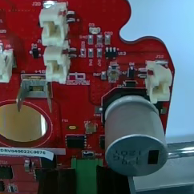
Question: depth of pixel [135, 6]
Roughly is fine.
Answer: 0.21 meters, roughly.

Question: Work out how far pixel [171, 128] is from the camera's viewpoint. Roughly is fine.
Answer: Depth: 0.27 meters.

Question: What is the true 3D distance from pixel [135, 6] to pixel [175, 173]? Roughly is fine.
Answer: About 0.14 meters.

Question: Range to pixel [191, 3]? Roughly is fine.
Answer: About 0.21 meters.

Question: Could you estimate how far pixel [181, 168] is from the camera? Roughly is fine.
Answer: I'd estimate 0.27 meters.

Question: closer one? pixel [175, 173] / pixel [170, 6]
Answer: That would be pixel [170, 6].

